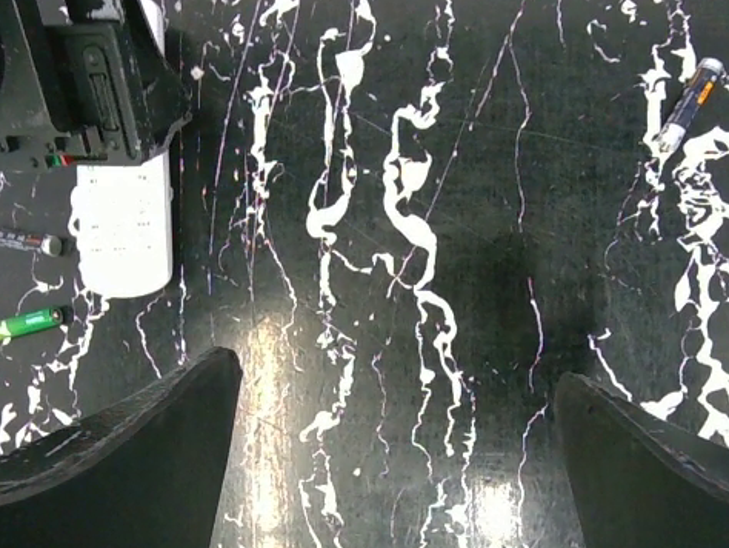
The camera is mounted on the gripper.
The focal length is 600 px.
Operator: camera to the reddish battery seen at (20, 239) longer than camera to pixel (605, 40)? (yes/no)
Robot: yes
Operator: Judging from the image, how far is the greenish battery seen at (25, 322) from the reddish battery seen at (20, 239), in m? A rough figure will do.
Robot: About 0.04 m apart.
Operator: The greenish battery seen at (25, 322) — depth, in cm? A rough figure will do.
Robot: It's 32 cm away.
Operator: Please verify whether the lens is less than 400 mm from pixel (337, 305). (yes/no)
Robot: yes
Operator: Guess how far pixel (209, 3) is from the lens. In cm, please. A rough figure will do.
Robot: The depth is 32 cm.
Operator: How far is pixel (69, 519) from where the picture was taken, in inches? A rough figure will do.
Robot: Looks like 3 in.
